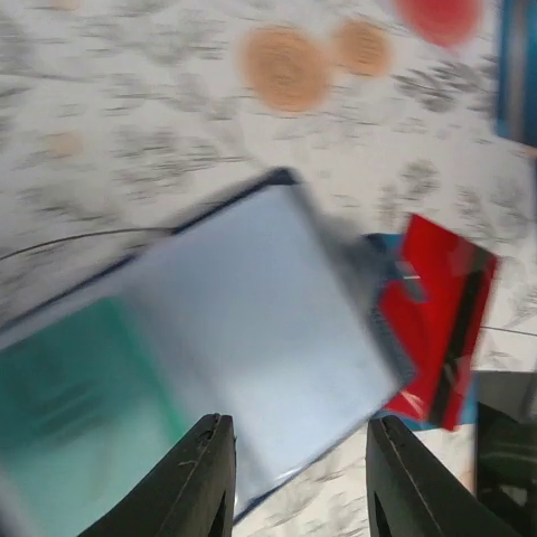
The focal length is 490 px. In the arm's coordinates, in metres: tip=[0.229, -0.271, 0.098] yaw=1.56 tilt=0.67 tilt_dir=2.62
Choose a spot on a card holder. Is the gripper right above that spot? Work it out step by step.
Card holder: at (265, 336)
Going straight down, the gripper lands at: (221, 394)
Error right in the picture ≈ 0.016 m
Error up in the picture ≈ 0.020 m
Picture right, in the arm's axes = (cos(yaw), sin(yaw)) = (cos(1.56), sin(1.56)) = (0.011, 1.000)
Picture up, in the arm's axes = (-sin(yaw), cos(yaw)) = (-1.000, 0.011)
Move = error right × picture right + error up × picture up = 0.016 × (0.011, 1.000) + 0.020 × (-1.000, 0.011) = (-0.020, 0.016) m
New position = tip + move = (0.229, -0.271) + (-0.020, 0.016) = (0.209, -0.255) m
Length of the move = √((-0.020)² + 0.016²) = 0.026 m
Lined up (within 0.02 m)? 0.026 ≥ 0.02, so no
